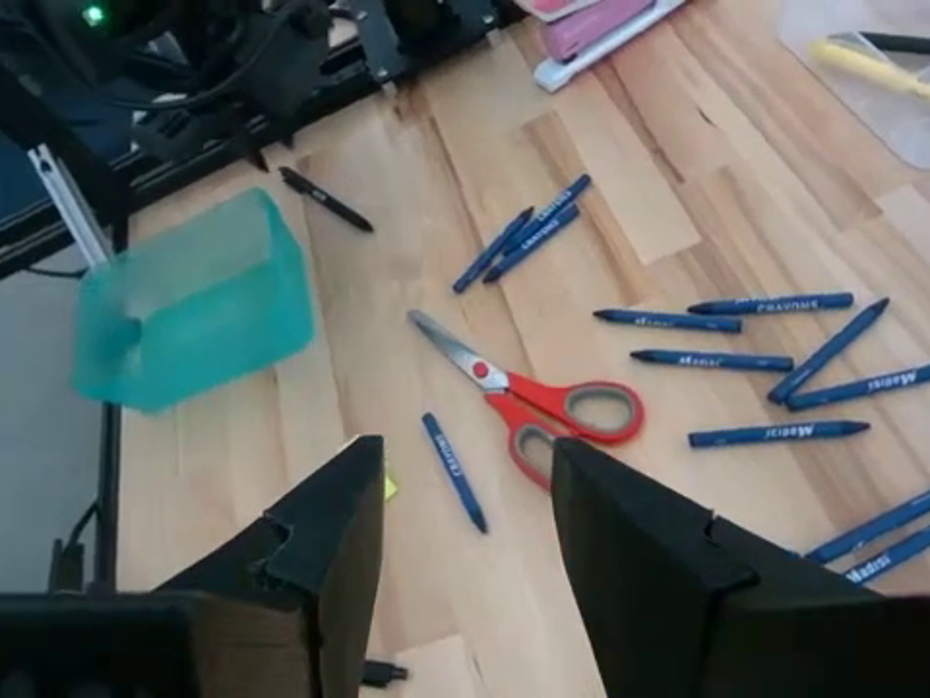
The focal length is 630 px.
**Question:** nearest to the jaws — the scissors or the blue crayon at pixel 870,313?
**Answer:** Measured against the scissors and the blue crayon at pixel 870,313, the gripper tips sit closer to the scissors.

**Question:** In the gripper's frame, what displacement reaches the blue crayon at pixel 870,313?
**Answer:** In the gripper frame, the offset from the fingertips to the blue crayon at pixel 870,313 is 246 mm to the right, 46 mm down and 240 mm forward.

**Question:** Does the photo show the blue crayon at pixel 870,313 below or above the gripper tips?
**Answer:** In the photo, the blue crayon at pixel 870,313 is above the gripper tips.

